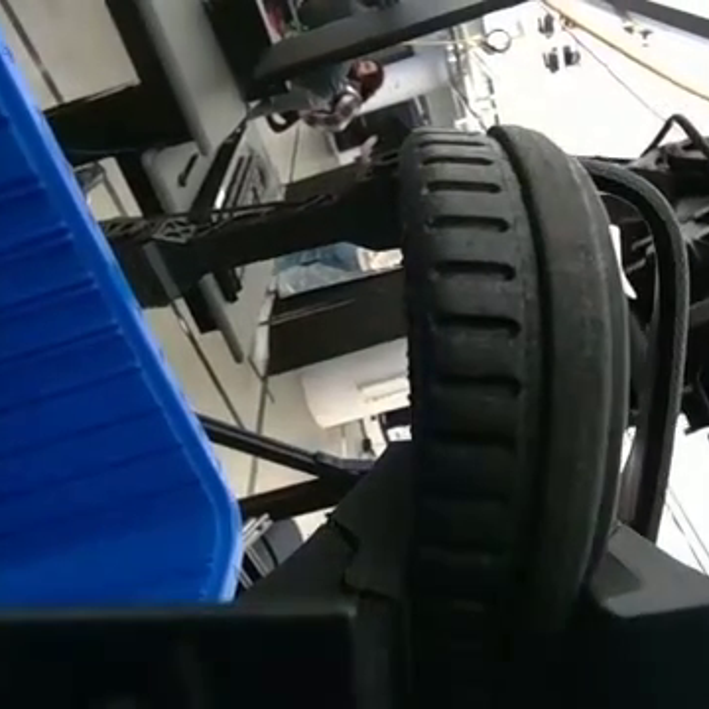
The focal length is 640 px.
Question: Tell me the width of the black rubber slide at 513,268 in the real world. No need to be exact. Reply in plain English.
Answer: To grasp the black rubber slide at 513,268, the gripper must open about 2 centimeters.

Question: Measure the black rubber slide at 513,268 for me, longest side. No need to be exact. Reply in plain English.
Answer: Along its longest axis, the black rubber slide at 513,268 measures 6 centimeters.

